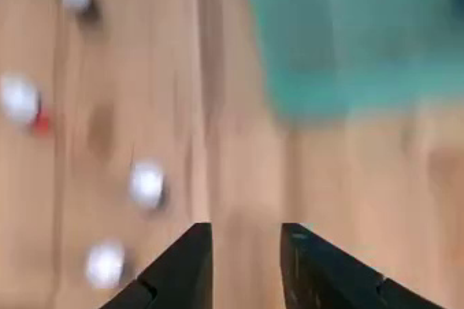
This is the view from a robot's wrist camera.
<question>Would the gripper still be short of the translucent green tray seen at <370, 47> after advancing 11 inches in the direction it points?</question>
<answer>no</answer>
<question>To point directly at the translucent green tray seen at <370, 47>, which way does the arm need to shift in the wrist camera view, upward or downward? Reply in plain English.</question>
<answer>Move up in the image.</answer>
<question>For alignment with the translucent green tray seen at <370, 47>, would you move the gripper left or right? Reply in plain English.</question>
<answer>My answer: right.</answer>
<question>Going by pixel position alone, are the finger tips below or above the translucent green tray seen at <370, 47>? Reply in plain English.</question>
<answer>The finger tips appear below the translucent green tray seen at <370, 47> in the image.</answer>
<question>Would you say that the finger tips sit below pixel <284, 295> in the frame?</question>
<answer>No.</answer>
